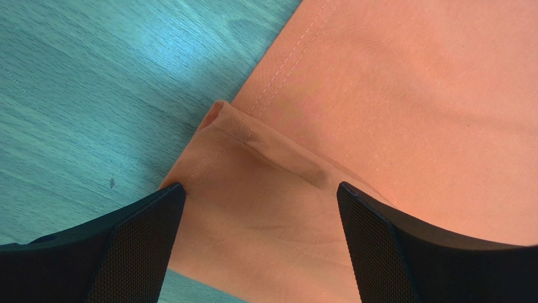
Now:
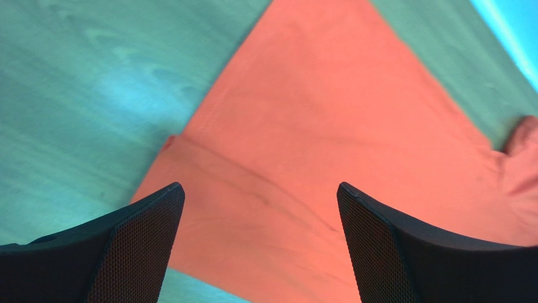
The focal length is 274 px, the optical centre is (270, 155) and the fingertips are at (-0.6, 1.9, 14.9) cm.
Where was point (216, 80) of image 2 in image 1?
[291, 15]
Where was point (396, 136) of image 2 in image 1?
out of view
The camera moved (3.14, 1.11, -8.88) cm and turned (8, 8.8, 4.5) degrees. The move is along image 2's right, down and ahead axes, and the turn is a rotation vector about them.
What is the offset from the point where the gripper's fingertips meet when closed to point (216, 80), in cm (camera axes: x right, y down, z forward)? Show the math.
In image 1: (291, 15)
Lens distortion: small
Without the rotation = (291, 15) rotated by (-8, -8.8, -4.5) degrees = (240, 60)
Parallax in x = 240 - 216 = 24 px
Pixels from centre = 240 - 270 = -30 px
Depth = (focal length * move right - pixels from centre * move ahead) / parallax = (274 * 3.14 - (-30) * (-8.88)) / 24 = (860.36 - 266.4) / 24 = 593.96 / 24 = 24.7 cm
Right of the camera = (x - centre x) * depth / focal length = (216 - 270) * 24.7 / 274 = -4.9 cm
Down from the camera = (y - centre y) * depth / focal length = (80 - 155) * 24.7 / 274 = -6.8 cm
From the fingertips = (right, down, depth) - fingertips = (-4.9, -6.8, 24.7) - (-0.6, 1.9, 14.9) = (-4.3, -8.7, 9.8) cm
Would closing now pinch that exact spot? no
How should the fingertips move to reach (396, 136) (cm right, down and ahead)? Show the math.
In image 1: out of view, so can't triangulate
Depth ~ 32.8 cm
Right of the camera = (x - centre x) * depth / focal length = (396 - 270) * 32.8 / 274 = 15.1 cm
Down from the camera = (y - centre y) * depth / focal length = (136 - 155) * 32.8 / 274 = -2.3 cm
From the fingertips = (right, down, depth) - fingertips = (15.1, -2.3, 32.8) - (-0.6, 1.9, 14.9) = (15.7, -4.2, 17.9) cm
Would closing now pinch that exact spot? no
